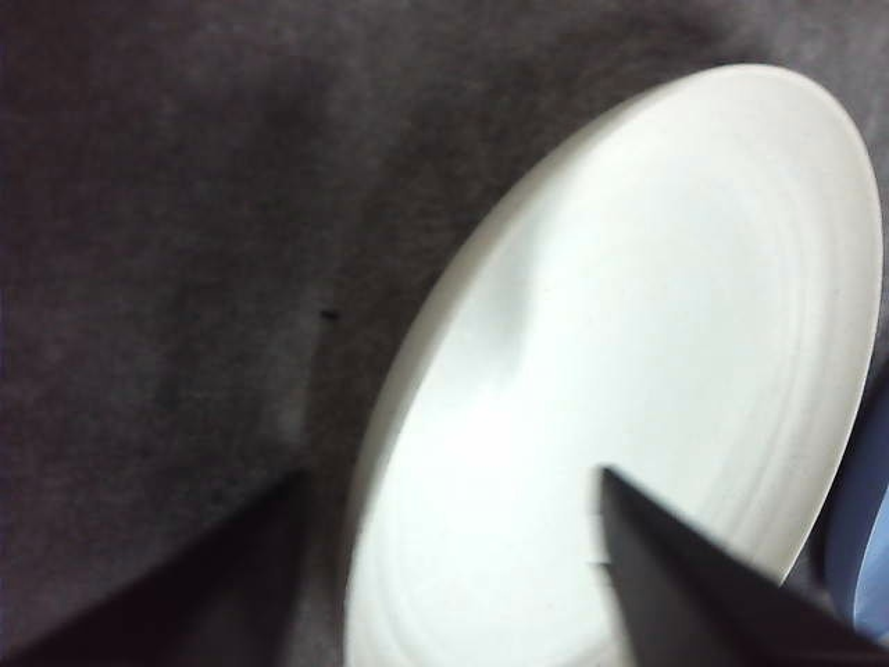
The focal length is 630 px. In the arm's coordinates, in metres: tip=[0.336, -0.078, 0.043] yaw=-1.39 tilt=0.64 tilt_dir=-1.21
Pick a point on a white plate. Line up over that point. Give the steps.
White plate: pixel (625, 363)
Where the gripper would land: (408, 452)
Gap right in the picture ≈ 0.072 m
Gap up in the picture ≈ 0.007 m
Picture right, in the arm's axes = (cos(yaw), sin(yaw)) = (cos(-1.39), sin(-1.39)) = (0.180, -0.984)
Picture up, in the arm's axes = (-sin(yaw), cos(yaw)) = (0.984, 0.180)
Move = gap right × picture right + gap up × picture up = 0.072 × (0.180, -0.984) + 0.007 × (0.984, 0.180) = (0.020, -0.070) m
New position = tip + move = (0.336, -0.078) + (0.020, -0.070) = (0.356, -0.148) m
Length of the move = √(0.020² + (-0.070)²) = 0.073 m
Lined up to begin with (within 0.02 m)? 0.073 ≥ 0.02, so no
